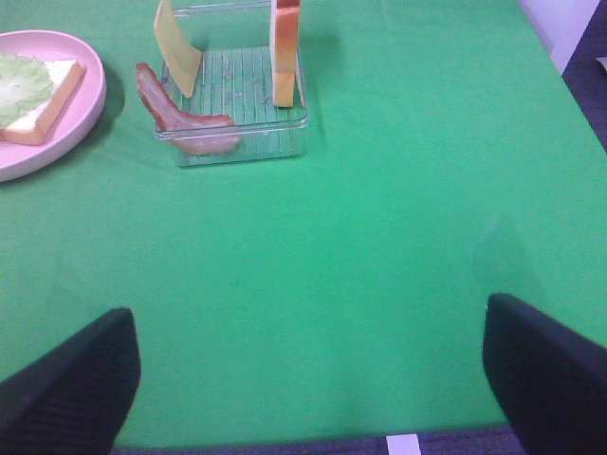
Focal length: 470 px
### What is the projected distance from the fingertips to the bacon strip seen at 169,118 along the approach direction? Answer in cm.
32.1cm or so.

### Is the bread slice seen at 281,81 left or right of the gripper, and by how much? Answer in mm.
It's 13mm left.

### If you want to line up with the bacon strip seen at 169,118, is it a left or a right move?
I'd say left.

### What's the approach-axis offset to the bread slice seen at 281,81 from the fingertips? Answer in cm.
Around 36.6cm to go.

